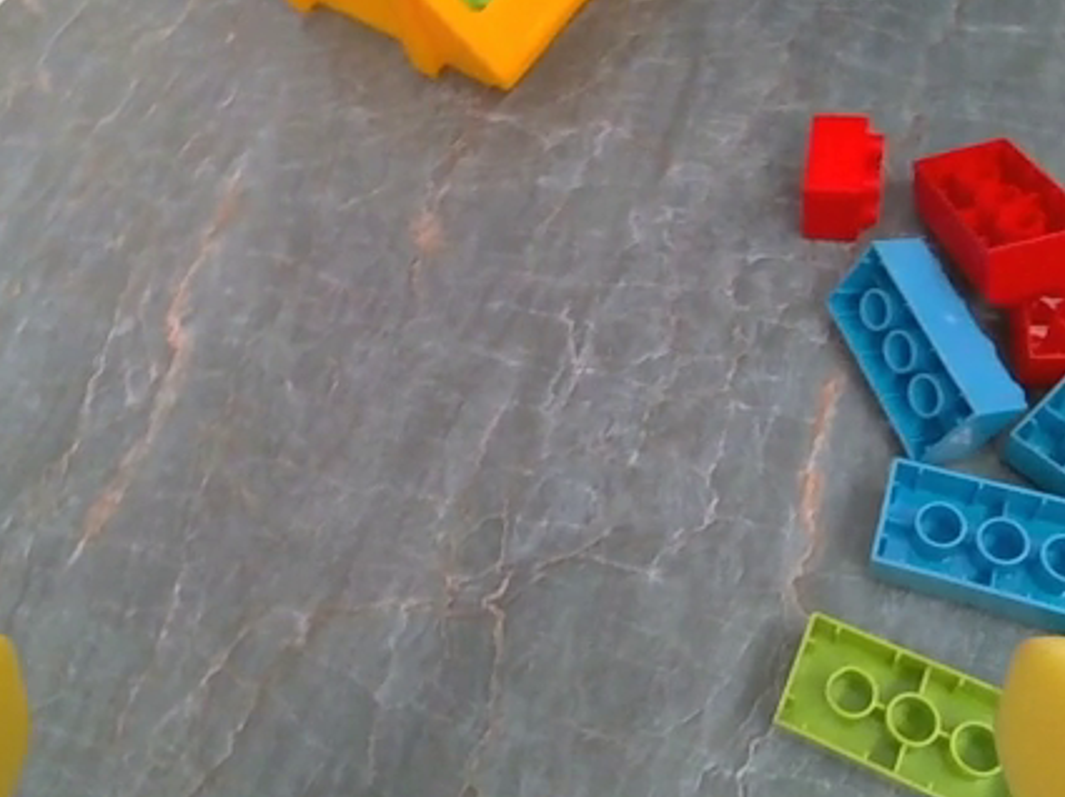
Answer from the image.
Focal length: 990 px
Operator: If a banner gradually covered the image from the bottom up, which of the lime green lego near <868, 700> or the red lego near <845, 161> would be hidden first?
Robot: the lime green lego
Operator: Which side edge, right or left, would the lime green lego near <868, 700> leave the frame through if it took the longest horizontal path out?
Robot: left
Operator: If you cropped rows off the bottom of the photo one at a time, which of the lime green lego near <868, 700> or the red lego near <845, 161> would disappear first?
Robot: the lime green lego
